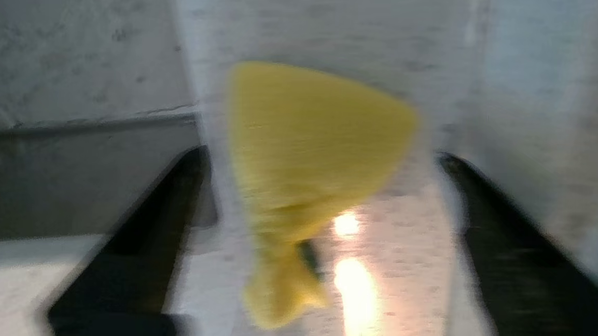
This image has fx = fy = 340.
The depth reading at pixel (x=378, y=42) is 0.130 m.
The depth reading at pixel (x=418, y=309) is 0.175 m.
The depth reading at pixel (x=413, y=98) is 0.137 m.
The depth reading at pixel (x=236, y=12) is 0.125 m.
